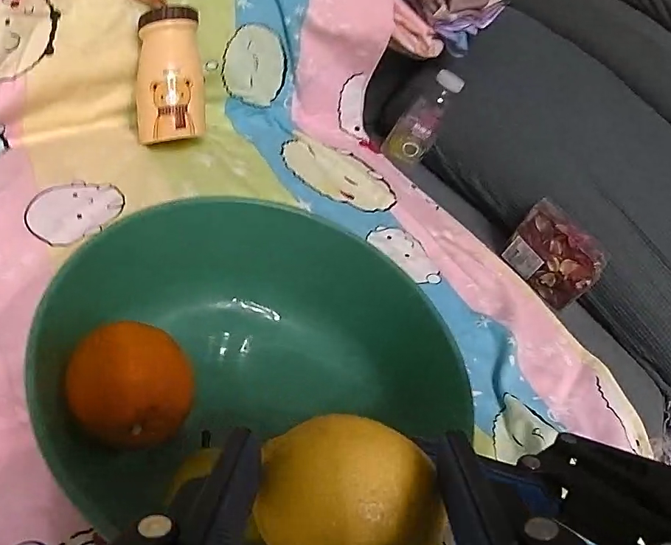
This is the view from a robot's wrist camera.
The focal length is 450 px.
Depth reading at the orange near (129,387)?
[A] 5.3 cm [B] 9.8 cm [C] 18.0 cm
[C] 18.0 cm

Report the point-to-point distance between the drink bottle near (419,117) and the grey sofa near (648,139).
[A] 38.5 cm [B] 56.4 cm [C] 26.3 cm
[A] 38.5 cm

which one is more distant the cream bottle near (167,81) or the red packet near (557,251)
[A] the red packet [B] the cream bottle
[A] the red packet

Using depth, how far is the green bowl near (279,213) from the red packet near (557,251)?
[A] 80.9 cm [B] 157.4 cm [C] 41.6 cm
[C] 41.6 cm

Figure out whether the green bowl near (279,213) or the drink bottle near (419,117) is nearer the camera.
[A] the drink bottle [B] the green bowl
[B] the green bowl

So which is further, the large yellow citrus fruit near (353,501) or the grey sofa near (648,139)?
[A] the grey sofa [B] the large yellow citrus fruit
[A] the grey sofa

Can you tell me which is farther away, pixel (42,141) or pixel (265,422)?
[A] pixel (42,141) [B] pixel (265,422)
[A] pixel (42,141)

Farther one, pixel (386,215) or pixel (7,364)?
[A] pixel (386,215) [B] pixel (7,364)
[A] pixel (386,215)

